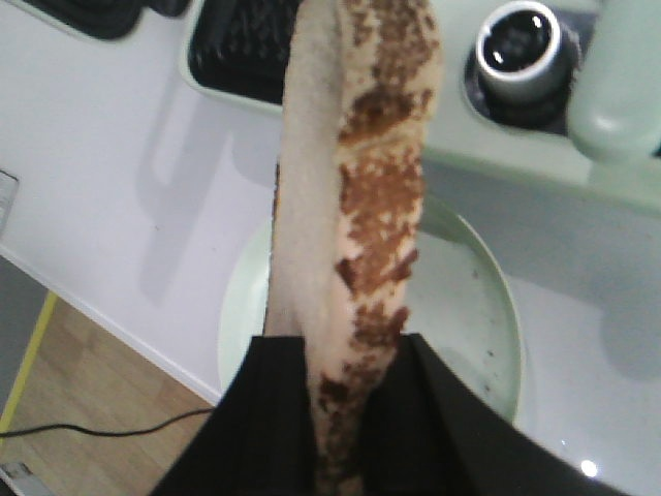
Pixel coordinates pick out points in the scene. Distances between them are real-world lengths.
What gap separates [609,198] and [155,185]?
0.33m

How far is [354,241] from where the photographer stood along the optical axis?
0.07m

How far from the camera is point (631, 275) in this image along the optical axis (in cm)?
23.4

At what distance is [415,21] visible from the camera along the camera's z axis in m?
0.07

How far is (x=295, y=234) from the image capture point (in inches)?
4.11

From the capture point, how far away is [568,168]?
202 millimetres

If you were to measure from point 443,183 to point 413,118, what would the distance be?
8.69 inches

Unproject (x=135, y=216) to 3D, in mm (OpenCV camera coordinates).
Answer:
(-157, -16, 418)

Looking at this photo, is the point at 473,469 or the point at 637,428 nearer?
the point at 473,469

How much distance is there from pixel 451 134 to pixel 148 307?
274 mm

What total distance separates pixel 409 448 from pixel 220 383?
290mm

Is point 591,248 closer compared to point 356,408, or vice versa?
point 356,408

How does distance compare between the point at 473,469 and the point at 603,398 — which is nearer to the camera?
the point at 473,469

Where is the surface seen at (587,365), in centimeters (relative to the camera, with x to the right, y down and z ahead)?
(11.9, 5.9, 23.6)

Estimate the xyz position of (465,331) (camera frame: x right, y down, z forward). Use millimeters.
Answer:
(70, 49, 261)

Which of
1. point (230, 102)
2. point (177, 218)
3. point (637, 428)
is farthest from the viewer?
point (177, 218)

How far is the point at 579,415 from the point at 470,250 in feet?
0.29

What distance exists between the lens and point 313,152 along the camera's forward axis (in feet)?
0.29

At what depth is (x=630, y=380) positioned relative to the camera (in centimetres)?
22.7

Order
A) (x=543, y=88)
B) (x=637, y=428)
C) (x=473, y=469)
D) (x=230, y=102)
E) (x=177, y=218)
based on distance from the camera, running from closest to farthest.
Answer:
(x=473, y=469) → (x=543, y=88) → (x=637, y=428) → (x=230, y=102) → (x=177, y=218)

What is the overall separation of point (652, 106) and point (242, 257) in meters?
0.23

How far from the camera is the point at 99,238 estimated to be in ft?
1.43

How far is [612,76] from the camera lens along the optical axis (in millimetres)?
163
